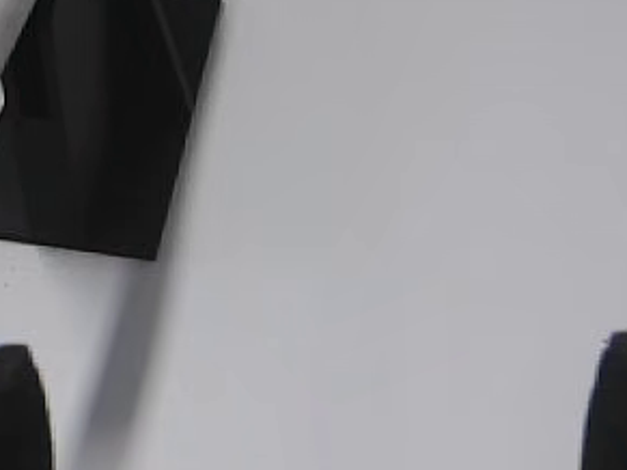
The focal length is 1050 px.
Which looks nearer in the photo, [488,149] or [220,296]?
[220,296]

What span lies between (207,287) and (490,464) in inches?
4.88

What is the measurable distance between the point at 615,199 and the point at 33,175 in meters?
0.241

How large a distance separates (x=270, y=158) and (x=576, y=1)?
191mm

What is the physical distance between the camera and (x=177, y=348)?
391mm

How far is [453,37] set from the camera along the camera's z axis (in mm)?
504

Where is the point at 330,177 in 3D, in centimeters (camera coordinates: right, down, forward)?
(0.7, -2.4, 44.6)

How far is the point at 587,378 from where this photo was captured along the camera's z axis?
1.308 ft

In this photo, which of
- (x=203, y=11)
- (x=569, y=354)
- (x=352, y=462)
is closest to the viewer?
(x=352, y=462)

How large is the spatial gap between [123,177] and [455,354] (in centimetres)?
15.1

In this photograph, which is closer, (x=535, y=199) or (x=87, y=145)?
(x=87, y=145)

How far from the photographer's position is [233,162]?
0.446 metres

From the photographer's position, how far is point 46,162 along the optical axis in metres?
0.375

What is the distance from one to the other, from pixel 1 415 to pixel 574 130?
0.404 metres

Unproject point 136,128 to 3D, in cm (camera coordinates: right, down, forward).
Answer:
(-7.4, -4.5, 44.5)

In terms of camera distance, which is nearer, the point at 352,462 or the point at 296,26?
the point at 352,462

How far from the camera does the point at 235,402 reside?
38.1cm

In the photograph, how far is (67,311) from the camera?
0.396 m

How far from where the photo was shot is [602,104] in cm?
48.6

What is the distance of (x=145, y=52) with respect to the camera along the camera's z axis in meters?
0.431

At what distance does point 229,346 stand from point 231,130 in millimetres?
107

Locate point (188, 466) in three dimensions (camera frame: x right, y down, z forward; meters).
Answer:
(-0.043, 0.079, 0.365)

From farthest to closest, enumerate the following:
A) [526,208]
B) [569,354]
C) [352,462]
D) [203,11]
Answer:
1. [203,11]
2. [526,208]
3. [569,354]
4. [352,462]
